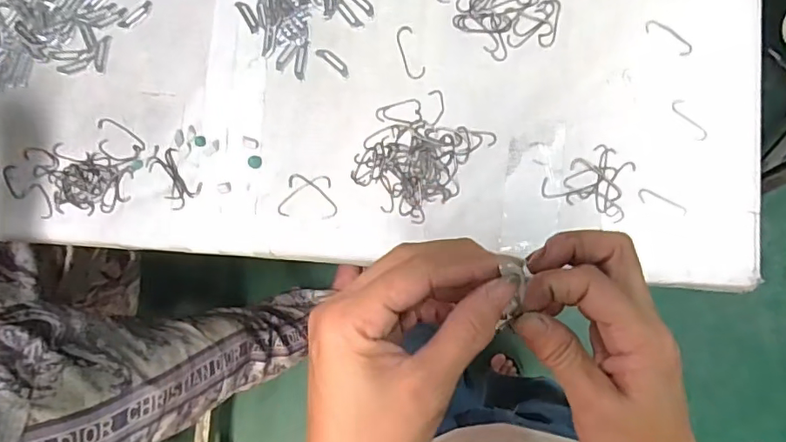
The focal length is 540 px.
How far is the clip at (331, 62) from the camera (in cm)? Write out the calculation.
Opposite edges: (316, 49), (348, 75)
Actual span: about 3.5 cm
Span in the image = sqrt((348 - 316)^2 + (75 - 49)^2) = 41 px
Distance = focal length * actual span / span in the image = 540 * 3.5 / 41 = 46.1 cm
